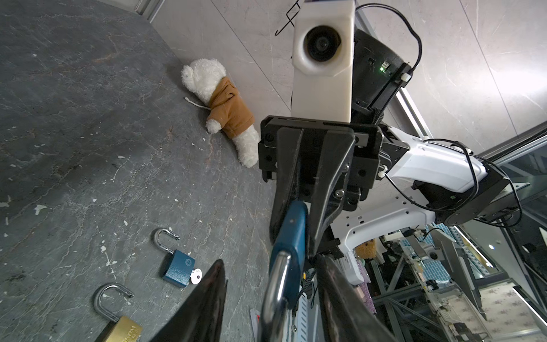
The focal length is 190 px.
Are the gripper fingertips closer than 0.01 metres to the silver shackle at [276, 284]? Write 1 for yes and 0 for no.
0
